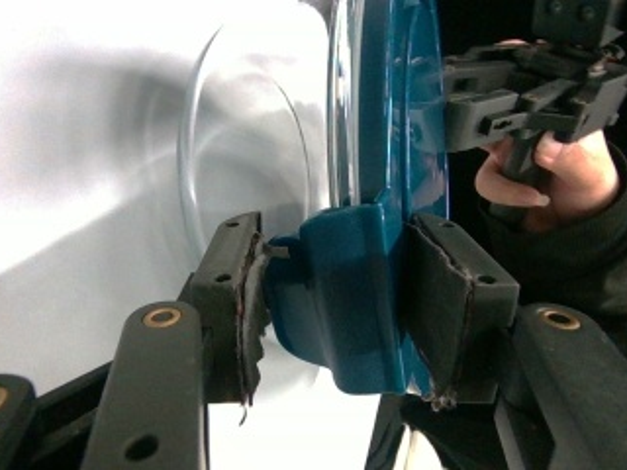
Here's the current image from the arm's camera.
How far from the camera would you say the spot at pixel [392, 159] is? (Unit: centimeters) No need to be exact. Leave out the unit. 10
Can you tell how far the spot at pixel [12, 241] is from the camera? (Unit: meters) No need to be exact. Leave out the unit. 0.11
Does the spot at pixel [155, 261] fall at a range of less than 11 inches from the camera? yep
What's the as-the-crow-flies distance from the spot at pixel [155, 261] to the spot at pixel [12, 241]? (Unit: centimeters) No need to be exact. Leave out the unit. 4
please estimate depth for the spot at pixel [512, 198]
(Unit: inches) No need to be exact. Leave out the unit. 12
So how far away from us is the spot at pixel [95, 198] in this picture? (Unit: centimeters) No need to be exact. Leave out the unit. 13
